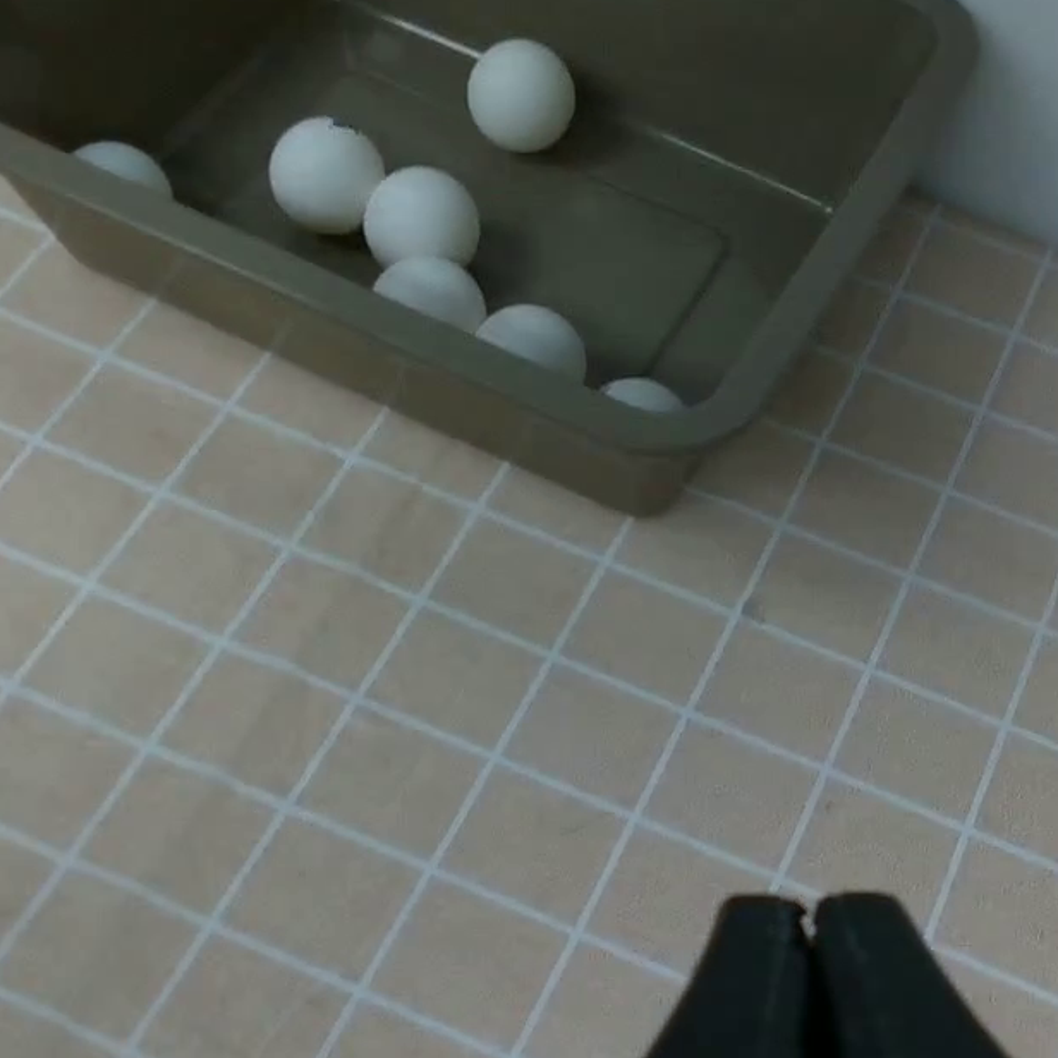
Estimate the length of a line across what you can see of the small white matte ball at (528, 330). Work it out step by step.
Real size ~ 3.3 cm
Opposite edges: (494, 314), (584, 356)
Size in the image = sqrt((584 - 494)**2 + (356 - 314)**2) = 99 px
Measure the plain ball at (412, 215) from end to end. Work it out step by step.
Real size ~ 4.0 cm
Opposite edges: (364, 218), (477, 213)
Size in the image = sqrt((477 - 364)**2 + (218 - 213)**2) = 113 px
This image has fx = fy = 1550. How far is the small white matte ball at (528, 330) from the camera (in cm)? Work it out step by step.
Depth = focal length * real size / size in the image = 1550 * 3.3 / 99 = 51.7 cm
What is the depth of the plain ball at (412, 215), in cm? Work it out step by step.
Depth = focal length * real size / size in the image = 1550 * 4.0 / 113 = 54.9 cm
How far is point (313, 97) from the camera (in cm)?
61.9
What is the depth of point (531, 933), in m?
0.456
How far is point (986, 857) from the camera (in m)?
0.481
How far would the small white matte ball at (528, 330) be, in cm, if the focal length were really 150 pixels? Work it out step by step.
Depth = focal length * real size / size in the image = 150 * 3.3 / 99 = 5.0 cm
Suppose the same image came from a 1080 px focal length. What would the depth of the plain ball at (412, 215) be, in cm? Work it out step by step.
Depth = focal length * real size / size in the image = 1080 * 4.0 / 113 = 38.2 cm
